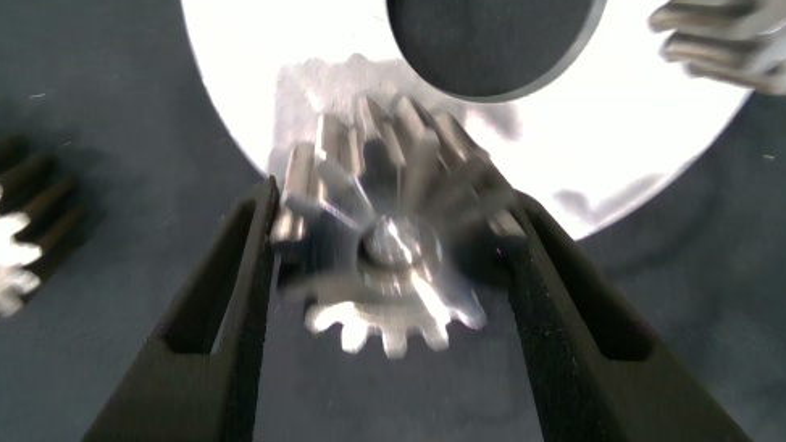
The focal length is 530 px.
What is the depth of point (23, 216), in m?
0.11
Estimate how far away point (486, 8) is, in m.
0.12
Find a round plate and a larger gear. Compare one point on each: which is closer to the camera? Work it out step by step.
Round plate: pixel (591, 141), depth: about 13.3 cm
Larger gear: pixel (391, 208), depth: about 9.9 cm
Depths: 9.9 < 13.3
Closer: larger gear
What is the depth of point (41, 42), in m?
0.12
